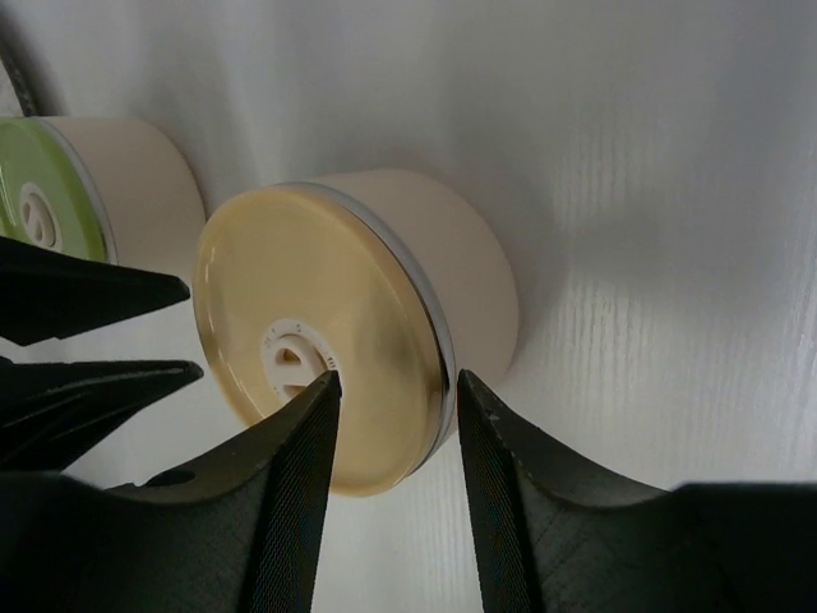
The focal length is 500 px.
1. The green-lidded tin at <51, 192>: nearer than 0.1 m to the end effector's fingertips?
No
